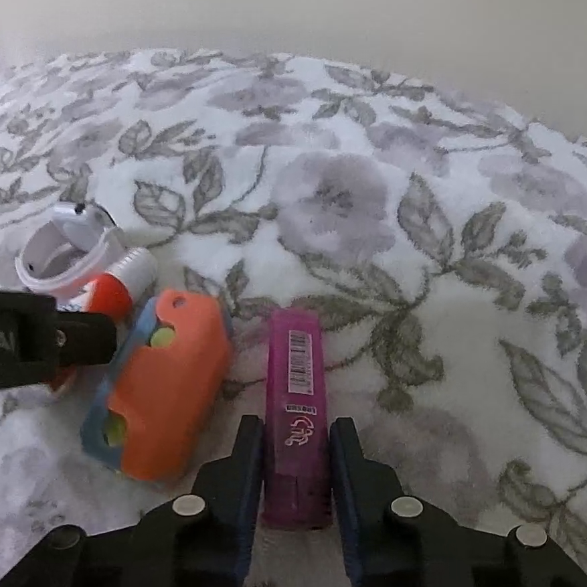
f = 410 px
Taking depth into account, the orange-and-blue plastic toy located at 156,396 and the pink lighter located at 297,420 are 4.7 cm apart.
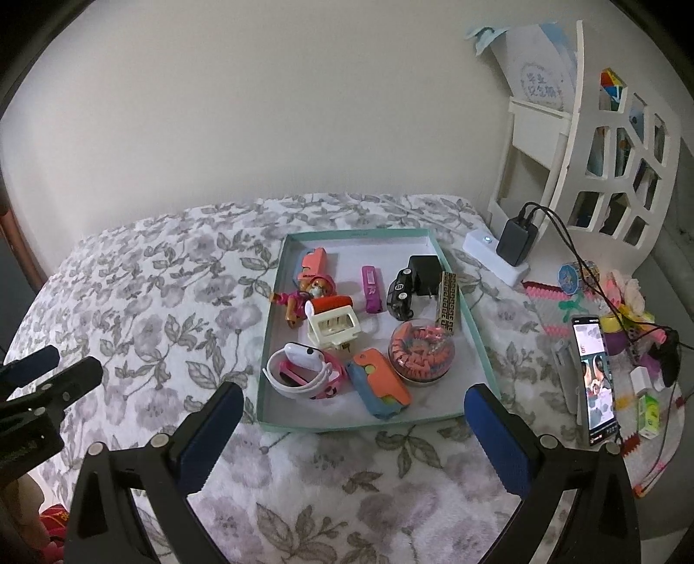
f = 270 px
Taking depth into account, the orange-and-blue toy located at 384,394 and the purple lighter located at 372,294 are 13.8 cm apart.
